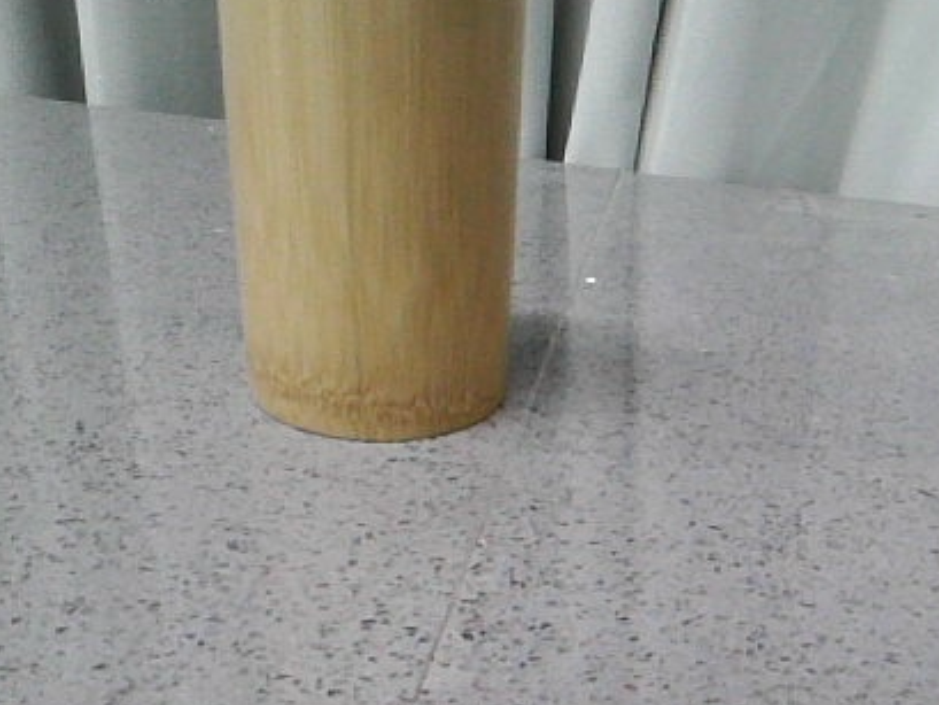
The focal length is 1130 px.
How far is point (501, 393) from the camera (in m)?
0.351
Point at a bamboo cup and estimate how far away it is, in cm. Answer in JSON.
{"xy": [370, 93], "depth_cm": 27.9}
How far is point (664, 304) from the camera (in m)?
0.451
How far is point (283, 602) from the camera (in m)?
0.253
